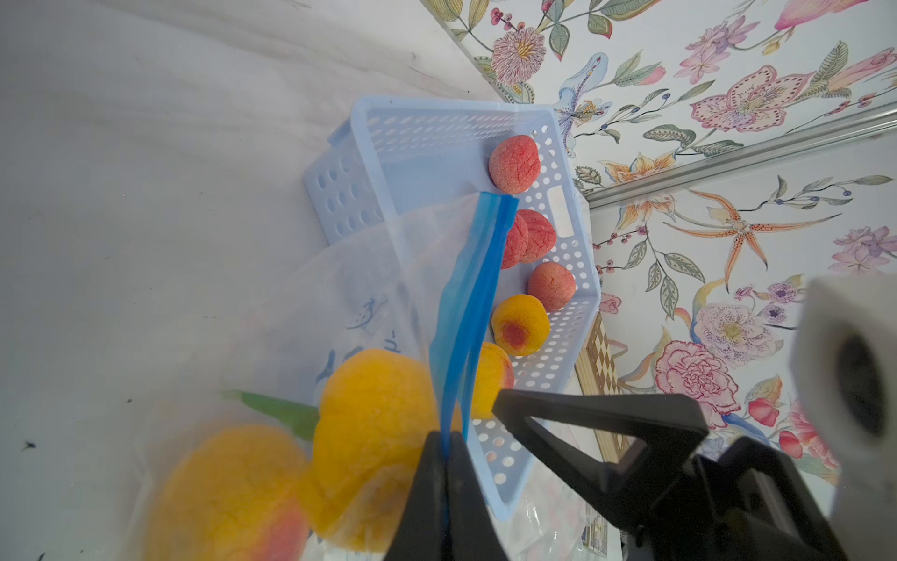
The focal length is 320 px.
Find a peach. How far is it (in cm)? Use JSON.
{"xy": [521, 326], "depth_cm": 32.8}
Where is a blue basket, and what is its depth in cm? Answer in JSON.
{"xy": [406, 158], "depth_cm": 28.4}
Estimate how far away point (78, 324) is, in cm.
13.0
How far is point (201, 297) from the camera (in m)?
0.16
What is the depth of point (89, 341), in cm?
13.2
